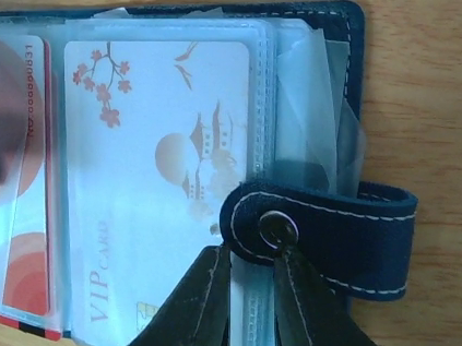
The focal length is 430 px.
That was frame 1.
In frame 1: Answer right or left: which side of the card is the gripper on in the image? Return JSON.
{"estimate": "right"}

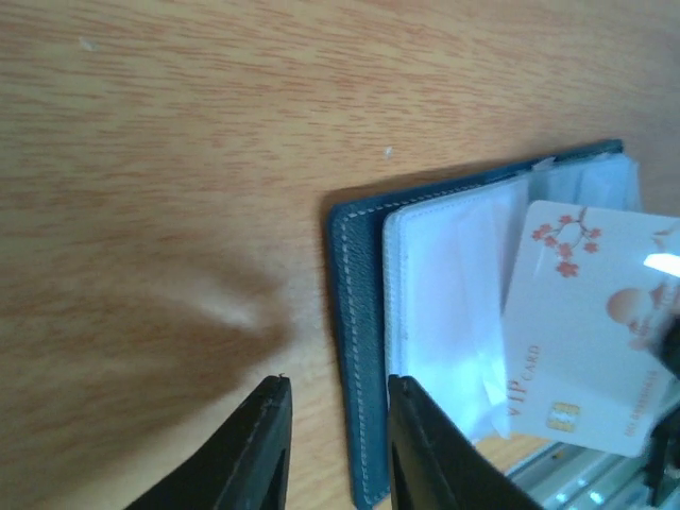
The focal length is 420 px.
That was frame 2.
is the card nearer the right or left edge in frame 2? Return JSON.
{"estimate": "right"}

